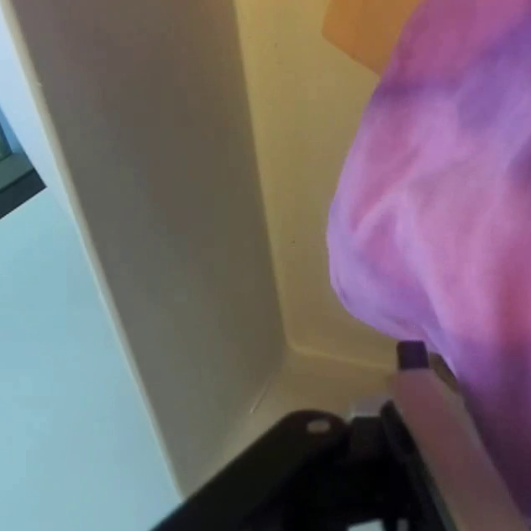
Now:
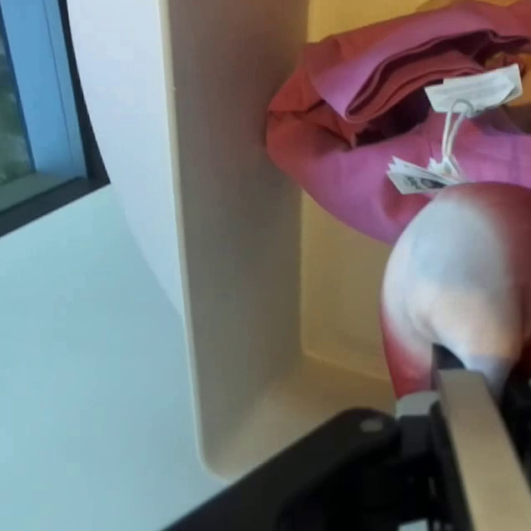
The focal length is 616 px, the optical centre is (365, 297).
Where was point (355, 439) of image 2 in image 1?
on the gripper
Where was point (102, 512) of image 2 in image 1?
[123, 511]
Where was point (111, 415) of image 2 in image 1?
[122, 407]
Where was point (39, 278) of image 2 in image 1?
[36, 267]
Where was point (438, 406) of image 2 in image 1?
on the gripper
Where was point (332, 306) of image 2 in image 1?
[318, 293]
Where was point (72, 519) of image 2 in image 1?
[93, 521]
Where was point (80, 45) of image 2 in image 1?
out of view
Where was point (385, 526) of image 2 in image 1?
on the gripper
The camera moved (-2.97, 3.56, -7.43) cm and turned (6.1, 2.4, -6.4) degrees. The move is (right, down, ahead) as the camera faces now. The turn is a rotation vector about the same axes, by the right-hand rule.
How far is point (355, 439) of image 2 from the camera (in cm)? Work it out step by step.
Same point in image 1: it moves with the camera, so can't triangulate
Depth ≈ 11.1 cm
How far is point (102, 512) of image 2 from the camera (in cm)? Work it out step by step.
Same point in image 1: (123, 511)
Lens distortion: small
Corrected for the turn = (123, 511) rotated by (-6.1, -2.4, 6.4) degrees = (54, 560)
Parallax in x = 54 − 102 = -48 px
Pixels from centre = 54 − 365 = -311 px
Depth = (focal length × move right − pixels from centre × move ahead) ÷ parallax = (616 × (-2.97) − (-311) × (-7.43)) ÷ (-48) = (-1829.52 − 2310.73) ÷ (-48) = -4140.25 ÷ (-48) = 86.3 cm
